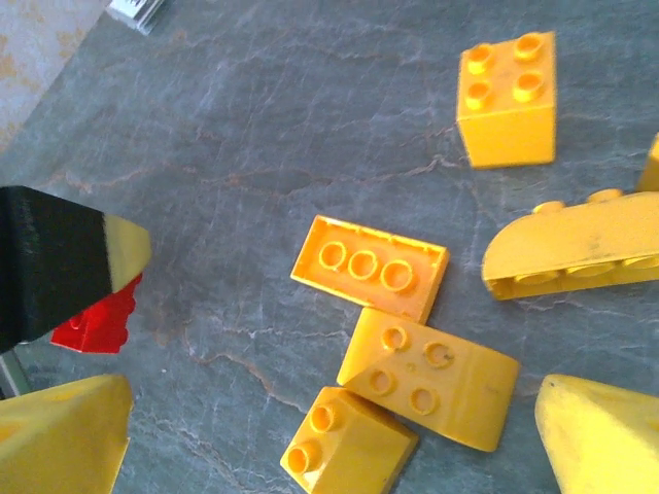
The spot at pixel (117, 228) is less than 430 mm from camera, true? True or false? True
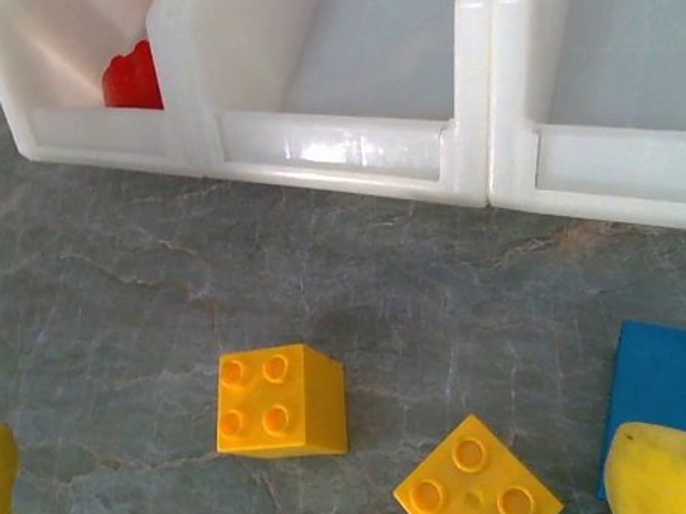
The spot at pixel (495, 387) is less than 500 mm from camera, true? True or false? True
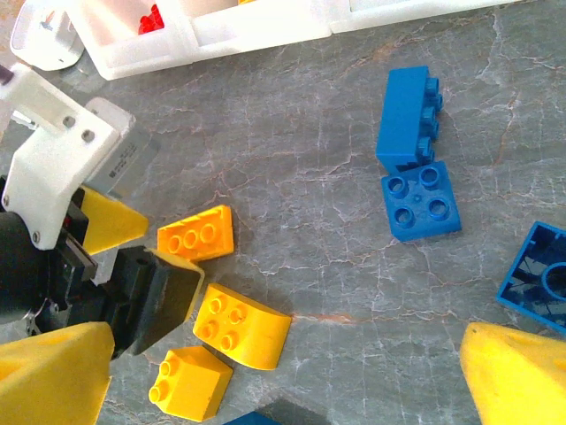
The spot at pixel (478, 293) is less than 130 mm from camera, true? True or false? False
